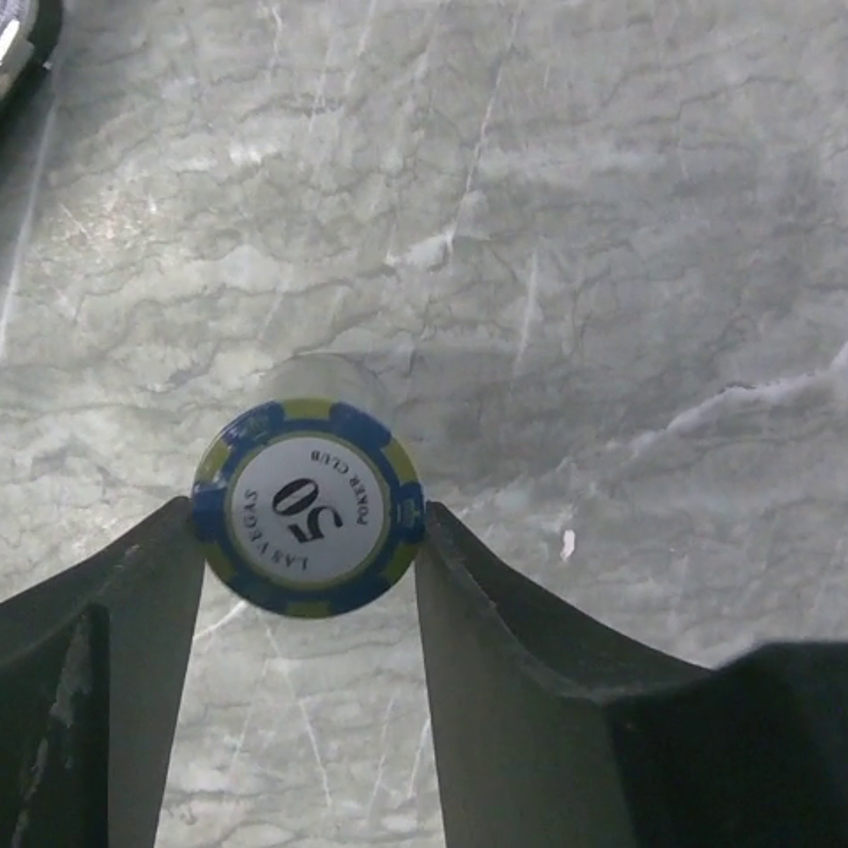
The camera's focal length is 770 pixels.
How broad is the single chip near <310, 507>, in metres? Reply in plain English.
0.038 m, roughly.
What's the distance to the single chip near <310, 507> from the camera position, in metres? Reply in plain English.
0.130 m from the camera.
